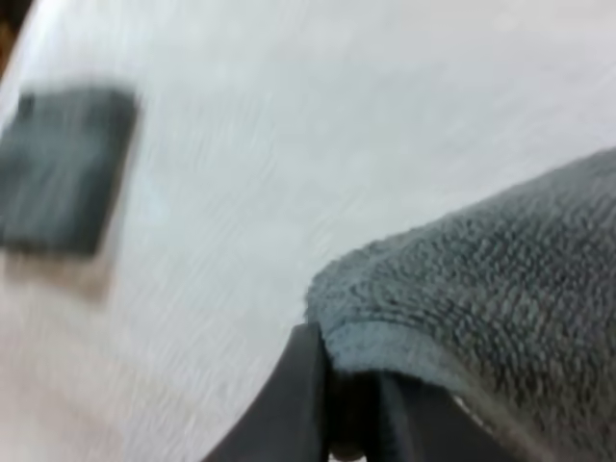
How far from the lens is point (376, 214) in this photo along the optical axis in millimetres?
330

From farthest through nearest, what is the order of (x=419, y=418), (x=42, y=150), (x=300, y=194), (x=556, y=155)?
(x=42, y=150)
(x=300, y=194)
(x=556, y=155)
(x=419, y=418)

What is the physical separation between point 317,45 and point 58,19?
293mm

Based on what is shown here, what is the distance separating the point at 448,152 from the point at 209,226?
165 millimetres

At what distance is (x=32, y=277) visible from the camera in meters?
0.47

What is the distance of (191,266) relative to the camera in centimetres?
39.1

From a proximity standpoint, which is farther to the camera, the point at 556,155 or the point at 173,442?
the point at 173,442

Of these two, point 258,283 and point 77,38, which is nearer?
point 258,283

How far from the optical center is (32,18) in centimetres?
56.0

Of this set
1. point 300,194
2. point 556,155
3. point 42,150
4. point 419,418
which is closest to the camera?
point 419,418

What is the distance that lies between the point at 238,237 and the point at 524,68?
0.19m

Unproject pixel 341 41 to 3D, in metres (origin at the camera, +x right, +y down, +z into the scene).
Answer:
(0.017, -0.125, 0.371)

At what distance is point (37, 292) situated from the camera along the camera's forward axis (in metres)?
0.47

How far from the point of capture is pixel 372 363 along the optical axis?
94 millimetres

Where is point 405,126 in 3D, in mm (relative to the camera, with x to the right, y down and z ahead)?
(51, -64, 333)

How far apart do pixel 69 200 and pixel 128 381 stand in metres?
0.14

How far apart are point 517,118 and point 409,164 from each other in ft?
0.20

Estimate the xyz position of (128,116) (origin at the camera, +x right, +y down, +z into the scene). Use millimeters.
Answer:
(-144, -95, 455)

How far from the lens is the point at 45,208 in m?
0.45

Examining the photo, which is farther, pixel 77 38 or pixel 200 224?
pixel 77 38

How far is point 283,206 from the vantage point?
36.4 centimetres

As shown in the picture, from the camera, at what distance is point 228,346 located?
0.36 meters

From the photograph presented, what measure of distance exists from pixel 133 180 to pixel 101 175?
25 millimetres
